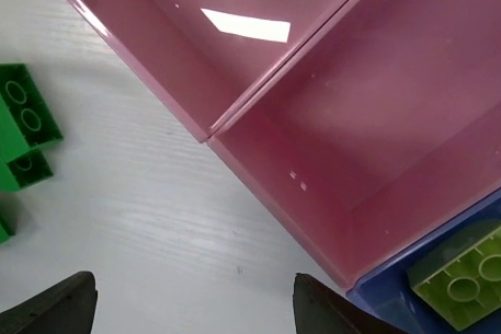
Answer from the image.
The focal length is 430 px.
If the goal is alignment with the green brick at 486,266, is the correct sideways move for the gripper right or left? right
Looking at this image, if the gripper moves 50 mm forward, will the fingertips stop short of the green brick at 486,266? No.
